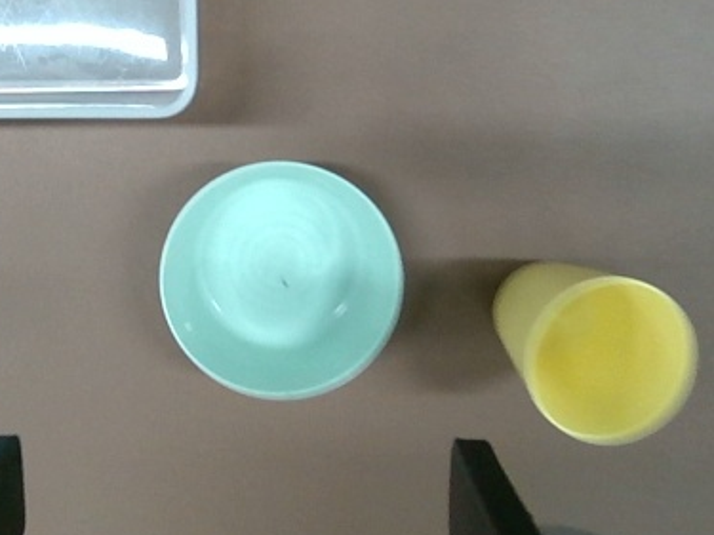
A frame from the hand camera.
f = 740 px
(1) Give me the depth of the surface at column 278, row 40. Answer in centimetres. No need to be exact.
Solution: That's 38 centimetres.
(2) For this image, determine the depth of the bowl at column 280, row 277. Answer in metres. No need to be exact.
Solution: Approximately 0.40 metres.
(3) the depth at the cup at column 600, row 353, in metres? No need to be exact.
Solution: The cup at column 600, row 353 sits about 0.41 metres away.
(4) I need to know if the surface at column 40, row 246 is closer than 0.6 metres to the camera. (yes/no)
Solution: Yes.
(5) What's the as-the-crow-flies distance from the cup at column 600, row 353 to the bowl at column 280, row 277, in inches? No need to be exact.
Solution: They're about 7 inches apart.
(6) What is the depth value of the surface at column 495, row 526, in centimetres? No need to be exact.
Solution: It's about 12 centimetres away.
